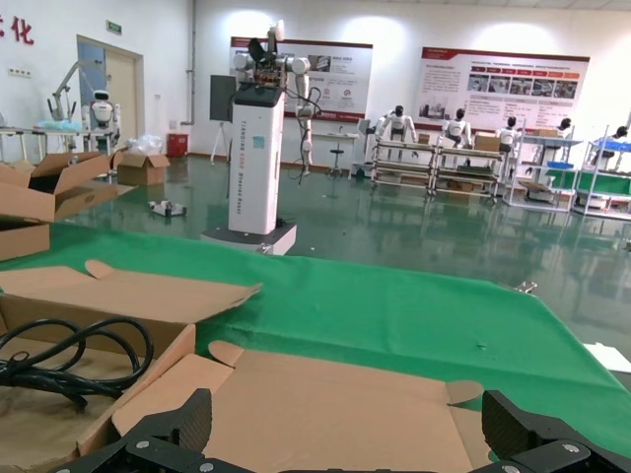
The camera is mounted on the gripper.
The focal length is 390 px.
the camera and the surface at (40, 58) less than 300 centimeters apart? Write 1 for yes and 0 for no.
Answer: 0
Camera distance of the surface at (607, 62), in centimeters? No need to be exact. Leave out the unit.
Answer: 581
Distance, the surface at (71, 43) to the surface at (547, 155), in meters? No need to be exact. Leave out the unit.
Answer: 6.85
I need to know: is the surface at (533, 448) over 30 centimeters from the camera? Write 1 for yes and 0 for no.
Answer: 0
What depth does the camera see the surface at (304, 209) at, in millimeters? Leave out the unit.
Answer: 4691
